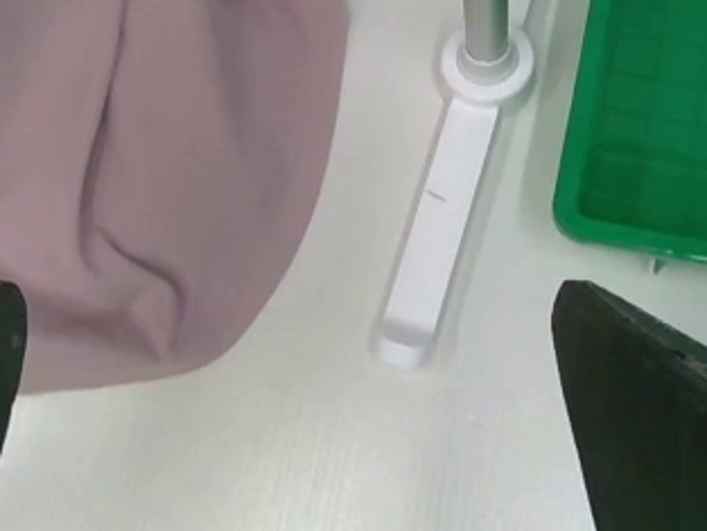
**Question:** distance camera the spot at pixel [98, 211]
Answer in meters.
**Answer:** 0.488 meters, roughly.

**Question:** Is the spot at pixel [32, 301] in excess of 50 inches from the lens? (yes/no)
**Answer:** no

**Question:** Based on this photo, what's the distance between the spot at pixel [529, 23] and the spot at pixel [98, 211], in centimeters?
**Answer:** approx 28.8 centimeters

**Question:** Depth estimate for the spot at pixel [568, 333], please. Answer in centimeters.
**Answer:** Maybe 14.7 centimeters.

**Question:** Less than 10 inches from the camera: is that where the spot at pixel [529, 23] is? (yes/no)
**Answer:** no

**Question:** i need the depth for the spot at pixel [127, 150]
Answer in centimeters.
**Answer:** Looks like 48.9 centimeters.

